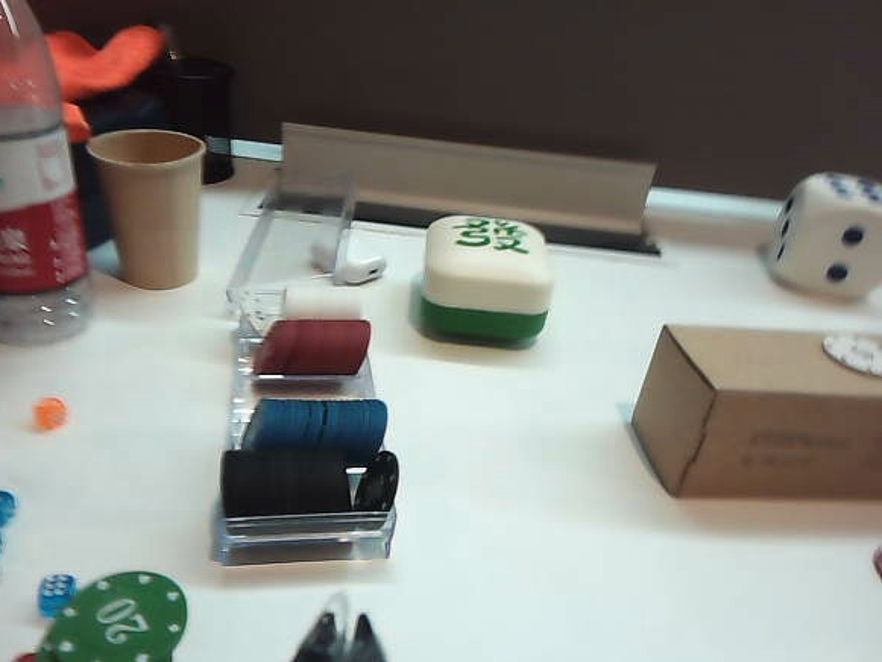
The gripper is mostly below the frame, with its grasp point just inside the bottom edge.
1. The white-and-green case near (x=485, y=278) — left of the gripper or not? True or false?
false
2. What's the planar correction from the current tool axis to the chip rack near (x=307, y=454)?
1.4 inches to the left, 3.9 inches down
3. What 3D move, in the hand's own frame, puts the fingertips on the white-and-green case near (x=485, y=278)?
2.1 inches to the right, 3.2 inches down, 13.4 inches forward
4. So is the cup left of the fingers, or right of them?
left
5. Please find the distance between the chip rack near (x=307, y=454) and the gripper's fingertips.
approx. 8.1 inches
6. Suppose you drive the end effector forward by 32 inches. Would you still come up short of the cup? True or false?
false
